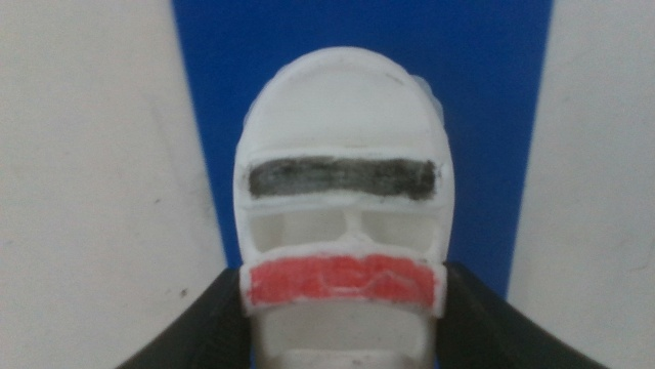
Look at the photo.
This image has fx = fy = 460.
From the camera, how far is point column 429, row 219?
Approximately 109 millimeters.
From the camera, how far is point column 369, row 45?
Approximately 130 millimeters.
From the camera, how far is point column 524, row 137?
Approximately 141 millimeters.
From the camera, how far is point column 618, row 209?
Approximately 156 millimeters.
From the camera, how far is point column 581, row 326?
Approximately 175 millimeters.
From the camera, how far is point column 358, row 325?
Approximately 101 millimeters.
